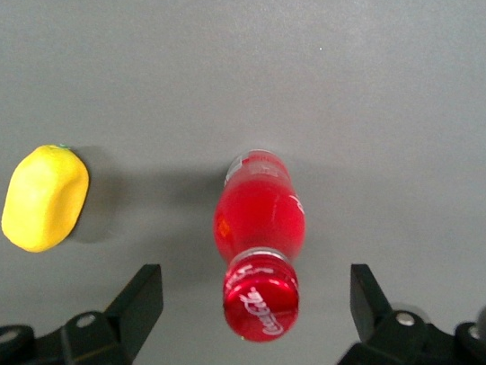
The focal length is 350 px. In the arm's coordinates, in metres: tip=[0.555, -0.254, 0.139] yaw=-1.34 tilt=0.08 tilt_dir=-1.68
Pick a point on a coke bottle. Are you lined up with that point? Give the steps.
Coke bottle: pixel (258, 239)
Spot straight below the gripper: (251, 273)
Error right in the picture ≈ 0.003 m
Error up in the picture ≈ 0.019 m
Picture right, in the arm's axes = (cos(yaw), sin(yaw)) = (cos(-1.34), sin(-1.34)) = (0.229, -0.973)
Picture up, in the arm's axes = (-sin(yaw), cos(yaw)) = (0.973, 0.229)
Move = error right × picture right + error up × picture up = 0.003 × (0.229, -0.973) + 0.019 × (0.973, 0.229) = (0.019, 0.001) m
New position = tip + move = (0.555, -0.254) + (0.019, 0.001) = (0.574, -0.253) m
Distance to move = √(0.019² + 0.001²) = 0.019 m
Lined up (within 0.02 m)? 0.019 < 0.02, so yes
